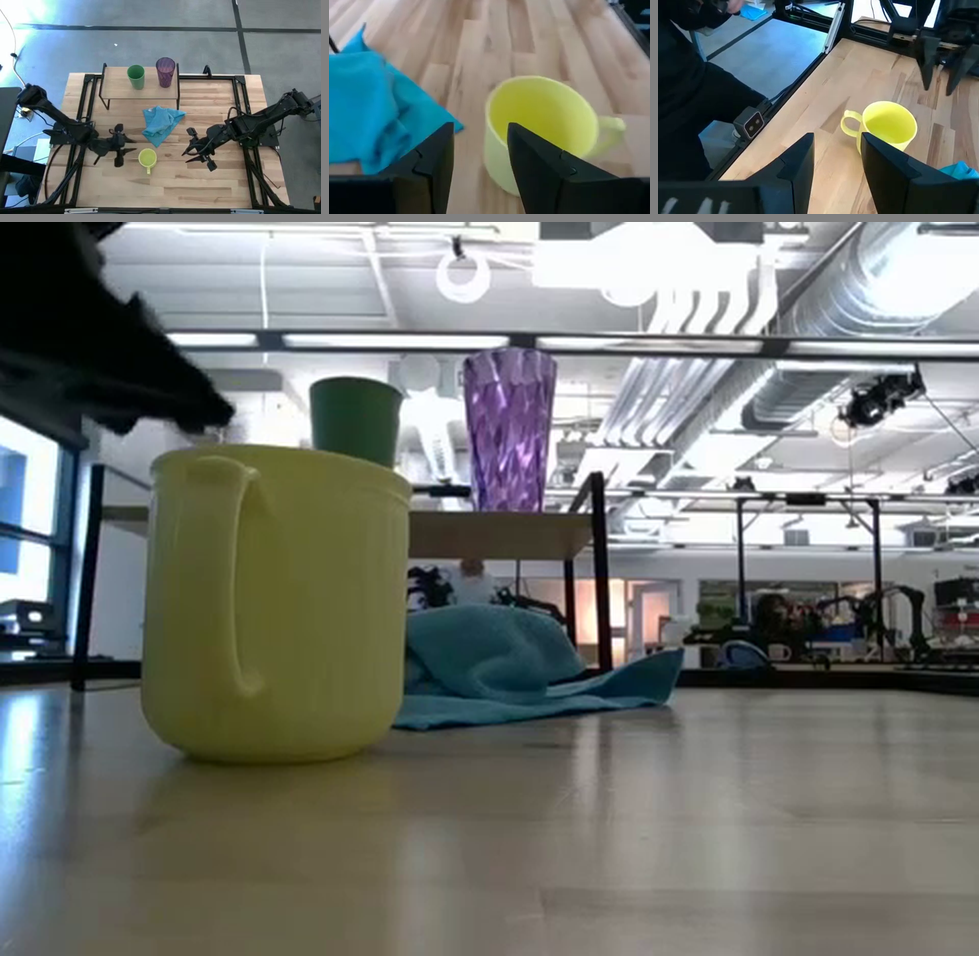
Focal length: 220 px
Quick one: is the mug @ 543,131 leftward of the tool tip? Answer yes or no.

No

If I'm looking through this camera, how far away is the mug @ 543,131 in mm?

About 211 mm

